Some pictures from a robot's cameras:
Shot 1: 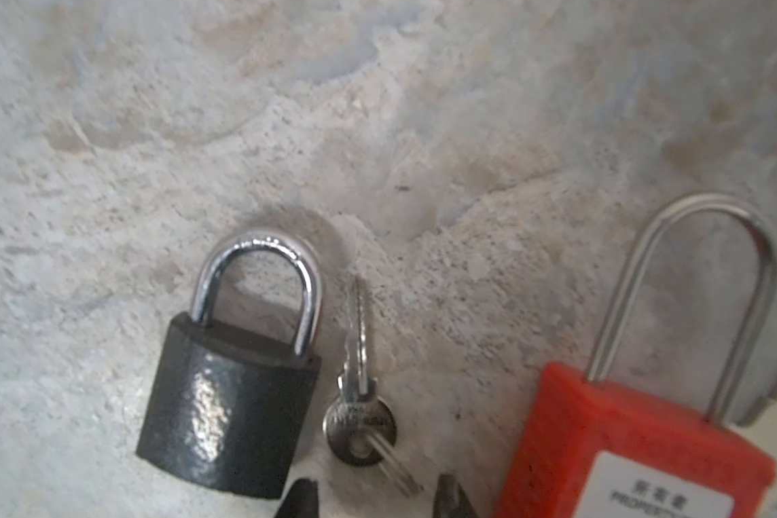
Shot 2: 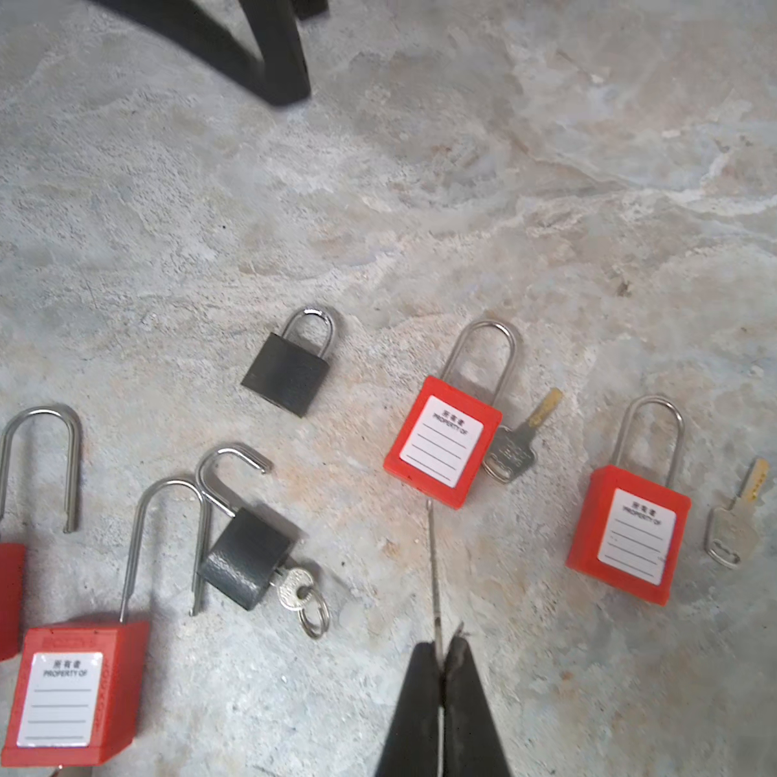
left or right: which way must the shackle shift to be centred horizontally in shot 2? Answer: right
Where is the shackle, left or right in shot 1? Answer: right
